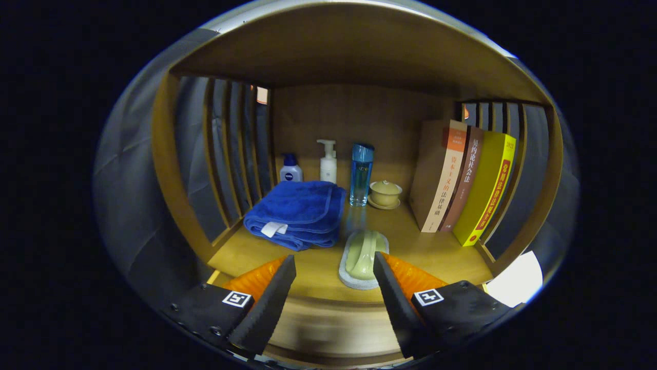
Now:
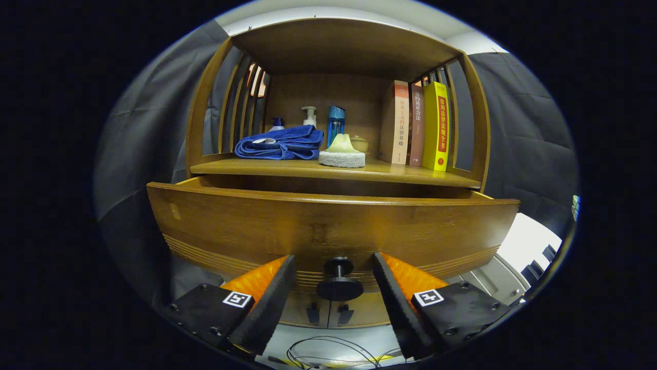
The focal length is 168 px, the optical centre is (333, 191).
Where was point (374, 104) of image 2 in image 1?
[412, 133]
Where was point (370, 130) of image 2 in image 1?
[403, 168]
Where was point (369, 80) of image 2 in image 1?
[406, 96]
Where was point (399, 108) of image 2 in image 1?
[448, 167]
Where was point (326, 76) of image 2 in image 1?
[347, 89]
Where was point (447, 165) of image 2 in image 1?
[478, 241]
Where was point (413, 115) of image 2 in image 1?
[462, 176]
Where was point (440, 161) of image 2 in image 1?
[472, 238]
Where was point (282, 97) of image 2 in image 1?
[290, 122]
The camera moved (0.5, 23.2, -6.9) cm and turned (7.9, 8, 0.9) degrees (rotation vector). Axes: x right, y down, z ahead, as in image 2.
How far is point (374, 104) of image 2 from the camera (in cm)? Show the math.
Same point in image 1: (412, 133)
Lens distortion: too large to triangulate
Depth by eye ≈ 51.4 cm
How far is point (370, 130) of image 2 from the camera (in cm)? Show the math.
Same point in image 1: (403, 168)
Lens distortion: too large to triangulate
Depth by eye ≈ 54.5 cm
